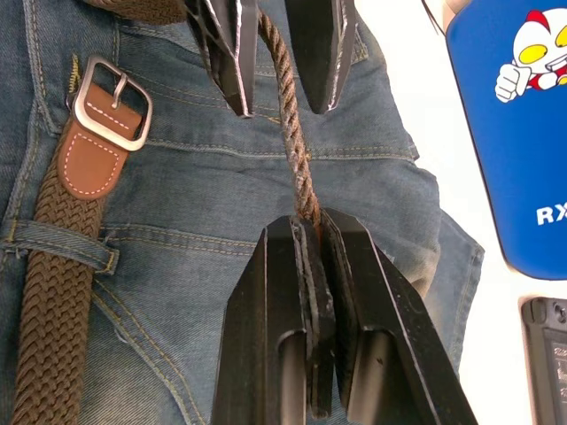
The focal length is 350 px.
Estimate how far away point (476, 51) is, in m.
0.456
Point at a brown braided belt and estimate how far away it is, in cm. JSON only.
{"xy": [54, 325], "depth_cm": 15.3}
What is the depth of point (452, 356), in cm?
32.3
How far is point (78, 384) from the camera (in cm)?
15.6
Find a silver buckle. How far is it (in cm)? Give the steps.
Position in the image: (95, 127)
Edges: (79, 86), (150, 122)
Apparent size = √((150 − 79)² + (122 − 86)²) = 80 px
Actual size ≈ 4.0 cm
Distance = focal length × actual size ÷ apparent size = 350 × 4.0 ÷ 80 = 17.5 cm
